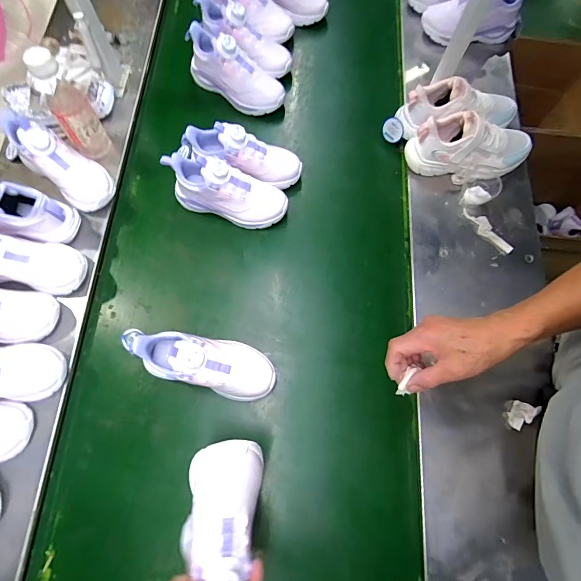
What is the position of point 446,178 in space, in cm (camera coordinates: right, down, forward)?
(30.8, -22.1, 71.4)

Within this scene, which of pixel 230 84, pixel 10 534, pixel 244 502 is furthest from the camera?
pixel 230 84

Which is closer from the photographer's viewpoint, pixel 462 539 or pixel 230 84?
pixel 462 539

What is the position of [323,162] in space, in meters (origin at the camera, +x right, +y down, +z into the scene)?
(0.070, -0.272, 0.771)

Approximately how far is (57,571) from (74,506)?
0.086 m

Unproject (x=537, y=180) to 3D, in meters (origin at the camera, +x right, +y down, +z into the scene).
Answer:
(0.862, -0.383, 1.265)

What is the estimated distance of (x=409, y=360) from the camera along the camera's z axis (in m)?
0.478

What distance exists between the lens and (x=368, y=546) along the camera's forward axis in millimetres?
553

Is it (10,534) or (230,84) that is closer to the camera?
(10,534)

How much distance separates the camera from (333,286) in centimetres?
66.5

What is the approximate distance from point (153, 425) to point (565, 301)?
23.43 inches

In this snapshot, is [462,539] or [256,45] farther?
[256,45]

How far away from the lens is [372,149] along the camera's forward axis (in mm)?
778

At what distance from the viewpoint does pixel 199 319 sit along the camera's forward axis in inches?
25.95

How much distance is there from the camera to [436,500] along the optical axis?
0.543 metres

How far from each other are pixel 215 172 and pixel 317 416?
0.450 meters

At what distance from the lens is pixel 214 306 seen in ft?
2.182

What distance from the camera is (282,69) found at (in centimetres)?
80.5

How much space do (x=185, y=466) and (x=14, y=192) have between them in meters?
0.530

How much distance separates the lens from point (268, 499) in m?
0.563

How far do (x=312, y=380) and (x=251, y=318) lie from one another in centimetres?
15.5

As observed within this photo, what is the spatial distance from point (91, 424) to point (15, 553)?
0.193 m

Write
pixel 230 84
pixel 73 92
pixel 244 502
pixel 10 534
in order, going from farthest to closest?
pixel 230 84
pixel 73 92
pixel 10 534
pixel 244 502
